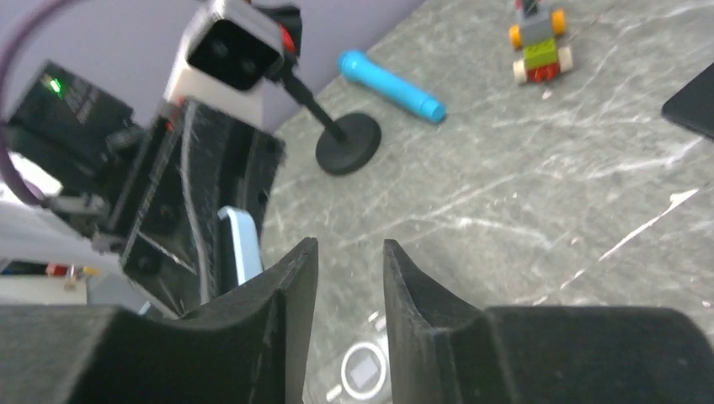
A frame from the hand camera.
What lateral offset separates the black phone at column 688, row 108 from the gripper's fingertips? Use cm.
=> right 30.9
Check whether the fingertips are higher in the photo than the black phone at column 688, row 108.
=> no
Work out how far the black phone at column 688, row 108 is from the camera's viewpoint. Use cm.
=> 33.8
